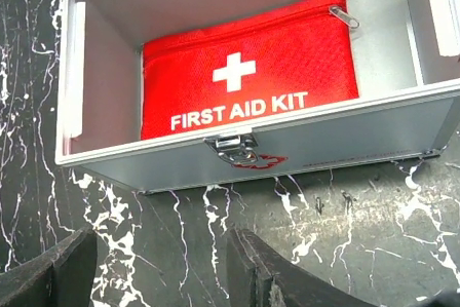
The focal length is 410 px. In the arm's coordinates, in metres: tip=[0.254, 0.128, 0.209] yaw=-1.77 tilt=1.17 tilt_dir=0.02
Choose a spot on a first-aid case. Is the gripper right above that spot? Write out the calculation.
First-aid case: at (144, 1)
Where the gripper would land: (277, 263)
Gap right in the image ≈ -0.085 m
Gap up in the image ≈ 0.219 m
Image right, in the arm's axes = (cos(yaw), sin(yaw)) = (cos(-1.77), sin(-1.77)) = (-0.198, -0.980)
Image up, in the arm's axes = (-sin(yaw), cos(yaw)) = (0.980, -0.198)
Move = gap right × image right + gap up × image up = -0.085 × (-0.198, -0.980) + 0.219 × (0.980, -0.198) = (0.231, 0.040) m
New position = tip + move = (0.254, 0.128) + (0.231, 0.040) = (0.485, 0.168) m
Length of the move = √(0.231² + 0.040²) = 0.234 m
Lined up (within 0.02 m)? 0.234 ≥ 0.02, so no
